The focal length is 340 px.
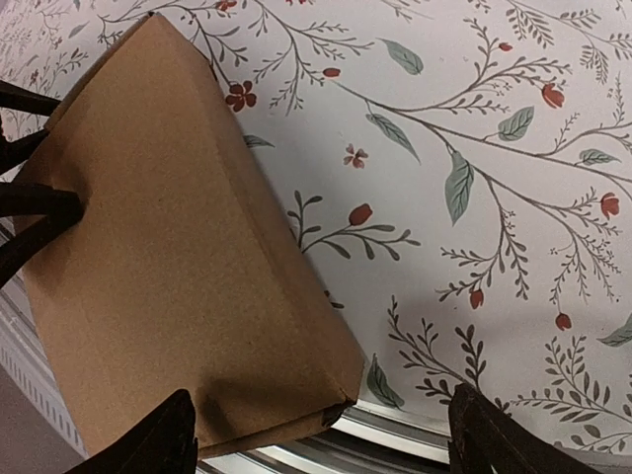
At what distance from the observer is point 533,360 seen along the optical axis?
0.119 metres

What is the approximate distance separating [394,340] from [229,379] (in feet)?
0.239

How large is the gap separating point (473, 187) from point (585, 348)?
0.092m

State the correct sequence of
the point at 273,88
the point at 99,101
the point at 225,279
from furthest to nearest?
1. the point at 273,88
2. the point at 99,101
3. the point at 225,279

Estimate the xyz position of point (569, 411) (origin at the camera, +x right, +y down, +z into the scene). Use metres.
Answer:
(0.118, 0.083, 0.112)

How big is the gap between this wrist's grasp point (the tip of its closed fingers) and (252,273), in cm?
4.6

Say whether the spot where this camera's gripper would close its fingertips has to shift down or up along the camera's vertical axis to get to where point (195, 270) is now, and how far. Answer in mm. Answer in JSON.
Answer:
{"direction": "up", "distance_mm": 41}

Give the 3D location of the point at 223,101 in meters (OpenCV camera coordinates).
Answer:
(-0.047, -0.067, 0.157)

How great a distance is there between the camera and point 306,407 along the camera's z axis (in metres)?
0.089

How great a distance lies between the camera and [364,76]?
0.144 m

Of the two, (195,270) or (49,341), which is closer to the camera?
(195,270)

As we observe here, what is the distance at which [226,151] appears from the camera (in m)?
0.106

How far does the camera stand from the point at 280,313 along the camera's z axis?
0.093m

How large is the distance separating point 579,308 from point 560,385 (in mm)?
36

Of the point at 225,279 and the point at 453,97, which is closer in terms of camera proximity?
the point at 225,279

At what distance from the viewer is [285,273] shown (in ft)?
0.333

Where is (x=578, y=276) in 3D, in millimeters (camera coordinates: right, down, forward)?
(114, 18, 116)

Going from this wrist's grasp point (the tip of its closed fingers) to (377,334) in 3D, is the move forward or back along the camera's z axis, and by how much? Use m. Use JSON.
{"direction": "forward", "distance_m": 0.046}

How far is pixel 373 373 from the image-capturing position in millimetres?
138

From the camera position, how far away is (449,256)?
0.132m

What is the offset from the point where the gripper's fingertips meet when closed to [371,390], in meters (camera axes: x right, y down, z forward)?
(0.023, 0.017, 0.045)

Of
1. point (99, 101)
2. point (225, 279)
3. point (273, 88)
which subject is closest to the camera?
point (225, 279)

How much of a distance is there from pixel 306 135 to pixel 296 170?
0.055 ft

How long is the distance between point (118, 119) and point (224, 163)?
61 millimetres

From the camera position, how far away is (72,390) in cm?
11.8

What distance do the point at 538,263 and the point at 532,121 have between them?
62mm
